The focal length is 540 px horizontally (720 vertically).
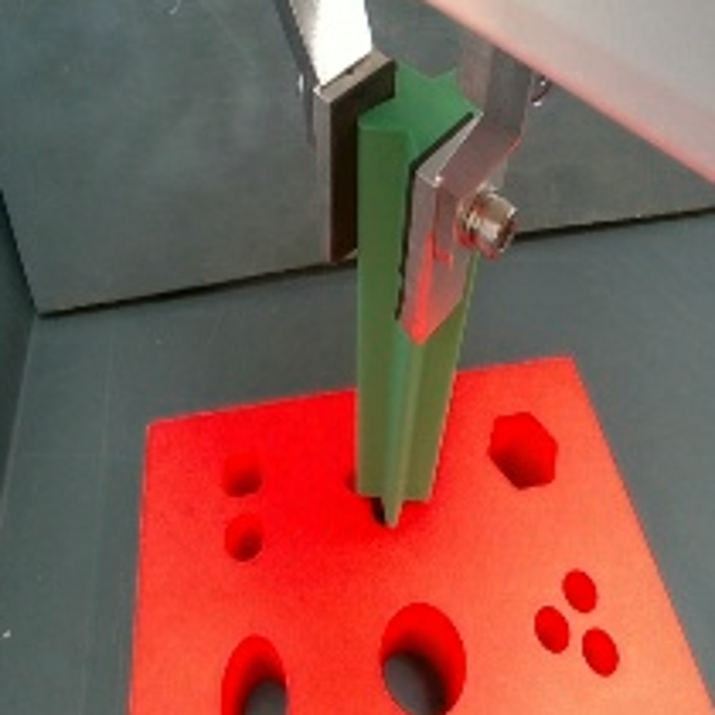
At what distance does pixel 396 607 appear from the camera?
224 mm

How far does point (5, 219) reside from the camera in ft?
1.171

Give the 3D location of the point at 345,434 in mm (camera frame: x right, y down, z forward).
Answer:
(-6, 29, 267)

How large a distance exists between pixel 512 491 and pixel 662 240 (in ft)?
0.857

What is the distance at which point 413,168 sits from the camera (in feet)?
0.401

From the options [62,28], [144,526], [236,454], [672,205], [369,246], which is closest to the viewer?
[369,246]

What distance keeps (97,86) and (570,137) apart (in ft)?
1.084

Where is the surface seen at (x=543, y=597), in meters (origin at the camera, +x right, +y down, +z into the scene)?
(0.080, 0.078, 0.228)

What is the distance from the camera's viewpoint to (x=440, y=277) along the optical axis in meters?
0.133

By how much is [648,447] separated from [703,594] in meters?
0.069

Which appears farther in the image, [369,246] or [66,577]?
[66,577]

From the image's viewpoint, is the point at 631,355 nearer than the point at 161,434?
No

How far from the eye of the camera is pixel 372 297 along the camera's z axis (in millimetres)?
162

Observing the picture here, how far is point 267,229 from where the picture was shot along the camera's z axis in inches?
14.76

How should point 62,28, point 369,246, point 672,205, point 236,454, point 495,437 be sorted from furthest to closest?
1. point 672,205
2. point 62,28
3. point 495,437
4. point 236,454
5. point 369,246

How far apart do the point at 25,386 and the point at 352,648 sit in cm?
25.3

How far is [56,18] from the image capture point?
1.114 ft

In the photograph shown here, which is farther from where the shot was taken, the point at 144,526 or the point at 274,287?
the point at 274,287

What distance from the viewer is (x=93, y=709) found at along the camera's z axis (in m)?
0.246

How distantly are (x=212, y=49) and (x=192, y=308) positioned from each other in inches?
5.13

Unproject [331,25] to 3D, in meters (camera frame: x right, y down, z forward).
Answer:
(-0.006, -0.057, 0.122)

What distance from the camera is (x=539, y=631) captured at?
232 millimetres

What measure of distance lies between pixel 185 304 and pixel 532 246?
260mm
